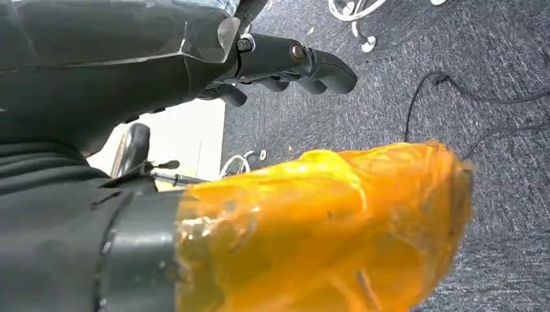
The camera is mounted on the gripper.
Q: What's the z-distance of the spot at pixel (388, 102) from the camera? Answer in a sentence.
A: In this image, the depth of the spot at pixel (388, 102) is roughly 41.4 centimeters.
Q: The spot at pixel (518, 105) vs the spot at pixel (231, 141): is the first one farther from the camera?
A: No.
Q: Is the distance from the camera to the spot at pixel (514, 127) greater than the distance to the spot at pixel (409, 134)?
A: No.
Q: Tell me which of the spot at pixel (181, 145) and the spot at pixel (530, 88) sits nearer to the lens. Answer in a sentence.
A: Between the spot at pixel (181, 145) and the spot at pixel (530, 88), the one closer to the camera is the spot at pixel (530, 88).
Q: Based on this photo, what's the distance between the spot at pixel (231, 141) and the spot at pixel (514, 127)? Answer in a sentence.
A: The distance from the spot at pixel (231, 141) to the spot at pixel (514, 127) is 64.4 centimeters.
